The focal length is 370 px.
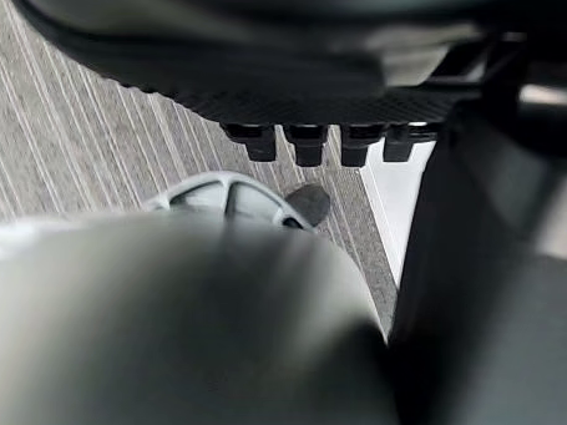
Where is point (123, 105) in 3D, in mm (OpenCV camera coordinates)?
(-245, -165, 618)

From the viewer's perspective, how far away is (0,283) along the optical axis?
0.104 meters

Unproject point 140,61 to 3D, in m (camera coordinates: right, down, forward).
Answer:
(-0.022, -0.023, 0.061)

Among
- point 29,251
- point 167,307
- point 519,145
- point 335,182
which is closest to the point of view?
point 519,145

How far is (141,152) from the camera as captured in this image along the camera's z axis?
61.9cm

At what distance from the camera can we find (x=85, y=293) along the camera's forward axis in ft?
0.321

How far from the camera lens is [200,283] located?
10.4cm

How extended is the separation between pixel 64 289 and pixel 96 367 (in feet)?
0.103

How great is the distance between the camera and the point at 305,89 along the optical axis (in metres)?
0.061

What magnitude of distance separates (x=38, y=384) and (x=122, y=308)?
0.023 meters

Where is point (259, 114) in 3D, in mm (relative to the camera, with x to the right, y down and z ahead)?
(-5, -21, 80)

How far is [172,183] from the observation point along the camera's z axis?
0.620 m

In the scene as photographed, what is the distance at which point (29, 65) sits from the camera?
2.059 feet

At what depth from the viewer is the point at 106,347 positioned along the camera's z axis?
82 mm

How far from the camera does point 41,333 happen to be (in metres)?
0.086

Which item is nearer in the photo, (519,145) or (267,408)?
(519,145)

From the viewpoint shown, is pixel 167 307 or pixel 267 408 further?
pixel 167 307

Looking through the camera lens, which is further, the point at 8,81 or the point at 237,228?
the point at 8,81

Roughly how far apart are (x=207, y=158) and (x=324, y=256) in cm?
48.3

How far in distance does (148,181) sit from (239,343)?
22.83 inches

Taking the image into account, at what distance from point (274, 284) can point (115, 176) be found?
0.586 metres

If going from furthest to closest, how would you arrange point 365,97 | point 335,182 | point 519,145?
point 335,182 > point 365,97 > point 519,145

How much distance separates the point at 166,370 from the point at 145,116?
60.0 centimetres
